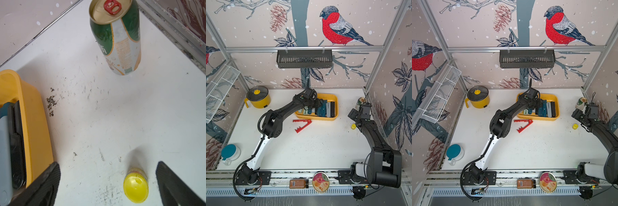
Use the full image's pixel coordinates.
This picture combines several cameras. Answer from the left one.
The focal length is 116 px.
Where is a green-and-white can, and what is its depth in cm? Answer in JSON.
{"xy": [120, 44], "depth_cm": 15.3}
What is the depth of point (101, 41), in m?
0.153
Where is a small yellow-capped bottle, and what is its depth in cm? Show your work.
Position in the image: (135, 187)
Edge pixels: (123, 185), (148, 185)
Size in the image = 148 - 123 = 25 px
True size: about 3.3 cm
Distance = focal length * true size / size in the image = 116 * 3.3 / 25 = 15.3 cm
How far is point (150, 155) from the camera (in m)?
0.187
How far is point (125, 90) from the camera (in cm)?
22.8
